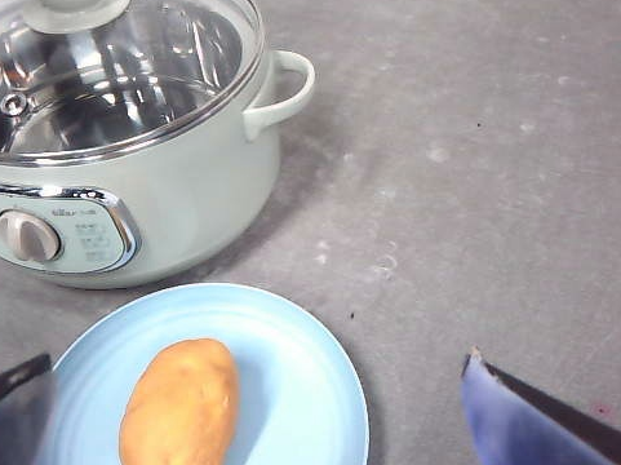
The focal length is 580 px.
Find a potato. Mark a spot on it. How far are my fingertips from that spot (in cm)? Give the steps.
Where the fingertips would meet: pixel (260, 370), depth ≈ 13.4 cm
Potato: pixel (180, 419), depth ≈ 30.5 cm
Ahead = object depth - fingertip depth = 30.5 - 13.4 = 17.1 cm
Right of the fingertips ≈ -4.2 cm
Down from the fingertips ≈ 5.9 cm
Straight-line distance = sqrt(ahead^2 + right^2 + down^2) = sqrt(17.1^2 + (-4.2)^2 + 5.9^2) = 18.6 cm
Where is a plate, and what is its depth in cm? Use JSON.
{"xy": [318, 390], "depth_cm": 36.6}
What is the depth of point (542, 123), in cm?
51.8
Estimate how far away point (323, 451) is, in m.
0.34
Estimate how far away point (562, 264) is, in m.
0.42
